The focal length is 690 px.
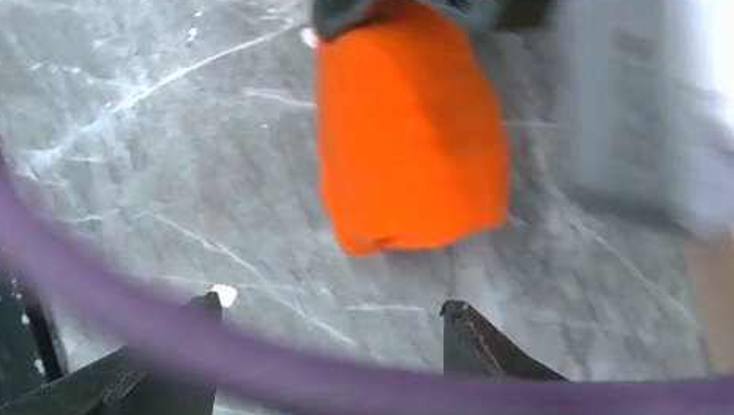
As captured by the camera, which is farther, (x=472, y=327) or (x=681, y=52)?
(x=472, y=327)

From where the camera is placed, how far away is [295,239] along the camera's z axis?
27.1cm

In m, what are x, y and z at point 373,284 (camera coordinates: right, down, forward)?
(0.002, 0.031, 0.270)

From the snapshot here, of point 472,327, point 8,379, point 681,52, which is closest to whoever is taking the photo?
point 681,52

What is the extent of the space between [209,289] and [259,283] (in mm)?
21

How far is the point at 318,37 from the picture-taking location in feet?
0.79

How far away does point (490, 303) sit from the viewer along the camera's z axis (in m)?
0.27

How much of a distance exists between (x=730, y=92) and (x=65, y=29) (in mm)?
253

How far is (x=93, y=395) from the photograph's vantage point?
0.09 meters

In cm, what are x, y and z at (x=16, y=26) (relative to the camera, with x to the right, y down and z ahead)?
(-14.1, -7.3, 27.4)

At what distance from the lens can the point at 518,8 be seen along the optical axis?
0.452ft

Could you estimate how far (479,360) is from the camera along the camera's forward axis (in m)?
0.10

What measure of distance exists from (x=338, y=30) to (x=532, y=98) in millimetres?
82

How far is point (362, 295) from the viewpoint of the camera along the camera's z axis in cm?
27.0

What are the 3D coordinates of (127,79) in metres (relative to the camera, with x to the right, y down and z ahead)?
(-0.096, -0.051, 0.272)

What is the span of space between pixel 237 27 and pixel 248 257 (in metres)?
0.09

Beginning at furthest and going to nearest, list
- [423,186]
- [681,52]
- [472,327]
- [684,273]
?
[684,273] → [423,186] → [472,327] → [681,52]

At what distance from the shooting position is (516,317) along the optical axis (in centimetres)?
26.6

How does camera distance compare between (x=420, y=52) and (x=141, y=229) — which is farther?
(x=141, y=229)

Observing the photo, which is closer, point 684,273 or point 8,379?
point 684,273

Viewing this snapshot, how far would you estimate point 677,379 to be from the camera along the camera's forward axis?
26.5cm

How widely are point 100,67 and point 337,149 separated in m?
0.12

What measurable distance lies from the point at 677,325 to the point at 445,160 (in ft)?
0.40
